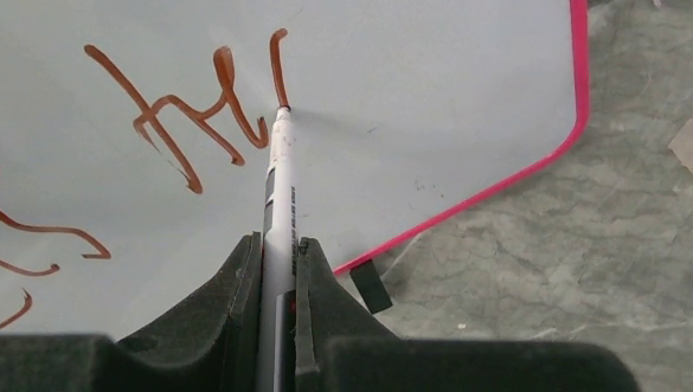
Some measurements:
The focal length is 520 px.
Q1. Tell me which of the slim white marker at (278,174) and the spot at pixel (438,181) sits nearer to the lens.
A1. the slim white marker at (278,174)

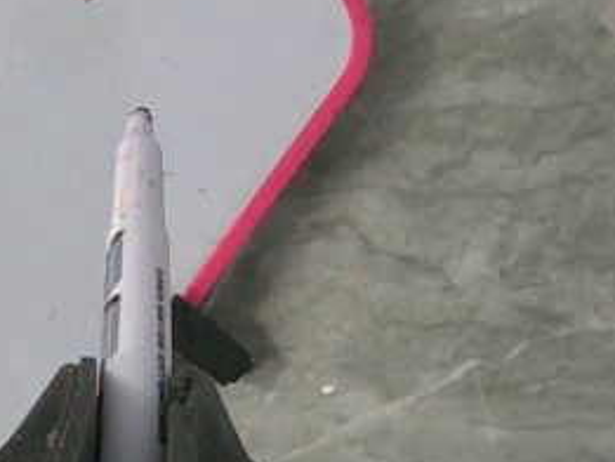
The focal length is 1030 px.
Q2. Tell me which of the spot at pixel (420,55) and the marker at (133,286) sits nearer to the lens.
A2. the marker at (133,286)

